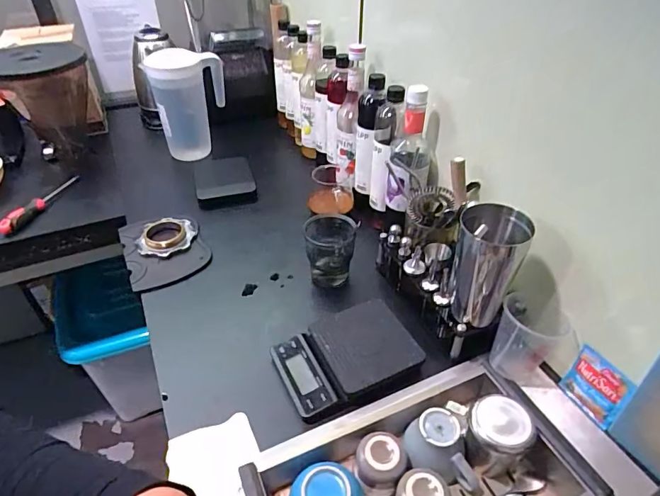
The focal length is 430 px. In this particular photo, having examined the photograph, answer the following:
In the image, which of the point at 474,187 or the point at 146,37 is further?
the point at 146,37

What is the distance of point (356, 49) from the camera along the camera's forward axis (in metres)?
0.829

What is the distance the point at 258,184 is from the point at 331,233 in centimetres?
33.2

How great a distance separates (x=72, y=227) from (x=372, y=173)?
2.076 ft

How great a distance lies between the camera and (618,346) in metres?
0.655

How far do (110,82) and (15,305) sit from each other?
0.998m

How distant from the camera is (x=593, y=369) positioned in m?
0.555

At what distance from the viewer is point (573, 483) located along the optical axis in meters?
0.537

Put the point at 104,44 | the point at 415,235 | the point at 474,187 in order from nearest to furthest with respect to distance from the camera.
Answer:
the point at 474,187, the point at 415,235, the point at 104,44

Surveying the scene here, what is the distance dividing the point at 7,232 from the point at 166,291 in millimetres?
377

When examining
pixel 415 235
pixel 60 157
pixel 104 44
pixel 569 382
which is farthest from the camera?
pixel 104 44

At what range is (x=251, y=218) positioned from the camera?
3.059 feet

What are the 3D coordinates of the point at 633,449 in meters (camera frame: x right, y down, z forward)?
(0.371, 0.246, 0.529)

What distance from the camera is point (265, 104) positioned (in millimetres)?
1337

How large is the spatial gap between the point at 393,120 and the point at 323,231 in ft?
0.798

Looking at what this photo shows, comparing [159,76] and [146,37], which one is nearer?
[159,76]

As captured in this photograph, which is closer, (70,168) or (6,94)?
(6,94)

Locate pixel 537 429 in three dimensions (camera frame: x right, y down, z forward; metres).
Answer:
(0.258, 0.227, 0.539)

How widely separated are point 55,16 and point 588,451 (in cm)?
153.1

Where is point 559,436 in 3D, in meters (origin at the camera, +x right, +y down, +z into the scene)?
(0.288, 0.236, 0.543)

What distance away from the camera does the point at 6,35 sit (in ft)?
3.553

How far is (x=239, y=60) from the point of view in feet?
4.144

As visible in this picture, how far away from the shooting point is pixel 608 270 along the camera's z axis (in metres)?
0.649
